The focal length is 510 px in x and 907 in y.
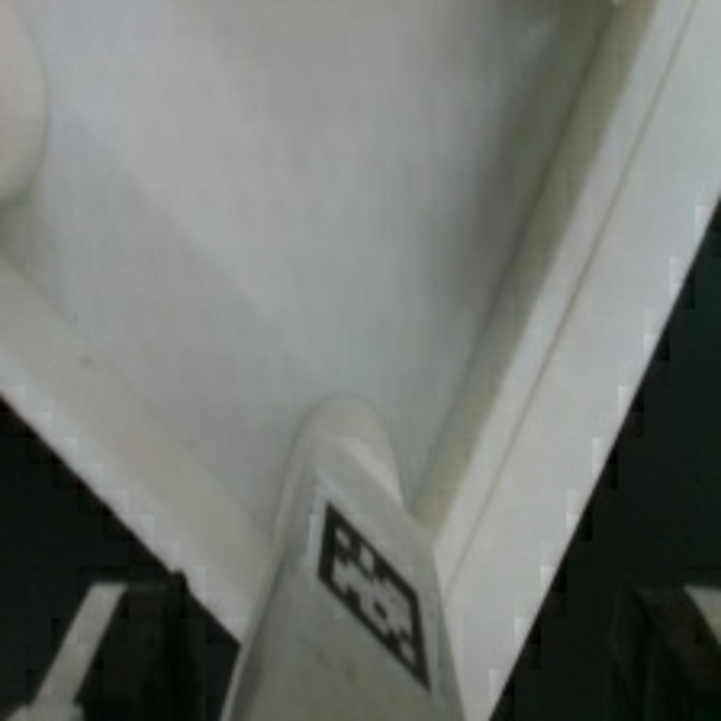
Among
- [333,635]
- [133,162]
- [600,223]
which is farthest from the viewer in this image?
[133,162]

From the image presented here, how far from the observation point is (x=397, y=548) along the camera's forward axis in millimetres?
103

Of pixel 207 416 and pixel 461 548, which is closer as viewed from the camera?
pixel 461 548

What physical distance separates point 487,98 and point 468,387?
0.05m

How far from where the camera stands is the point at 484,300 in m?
0.15

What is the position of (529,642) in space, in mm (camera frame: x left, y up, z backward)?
(-52, -52, -163)

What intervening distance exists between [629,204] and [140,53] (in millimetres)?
127

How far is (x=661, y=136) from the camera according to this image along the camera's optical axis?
4.69 inches

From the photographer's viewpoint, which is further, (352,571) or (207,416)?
(207,416)

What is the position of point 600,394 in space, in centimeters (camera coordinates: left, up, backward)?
(-5.7, -0.5, -12.5)

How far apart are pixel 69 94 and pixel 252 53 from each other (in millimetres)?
50

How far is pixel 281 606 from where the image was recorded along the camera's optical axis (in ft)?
0.23

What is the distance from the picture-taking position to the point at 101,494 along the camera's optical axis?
12.5 cm

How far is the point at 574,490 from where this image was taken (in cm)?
12.7

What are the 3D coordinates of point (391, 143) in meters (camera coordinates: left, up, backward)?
(-0.007, 0.034, -0.144)

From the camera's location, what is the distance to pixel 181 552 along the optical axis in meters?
0.13

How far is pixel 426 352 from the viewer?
0.494 feet

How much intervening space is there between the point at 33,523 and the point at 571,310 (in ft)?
0.51

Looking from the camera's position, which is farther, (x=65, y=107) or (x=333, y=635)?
(x=65, y=107)

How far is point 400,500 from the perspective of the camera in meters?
0.13

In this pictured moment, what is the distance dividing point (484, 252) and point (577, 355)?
0.111ft

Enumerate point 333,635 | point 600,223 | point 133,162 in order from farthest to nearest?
point 133,162 → point 600,223 → point 333,635

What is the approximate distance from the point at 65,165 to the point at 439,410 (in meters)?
0.11
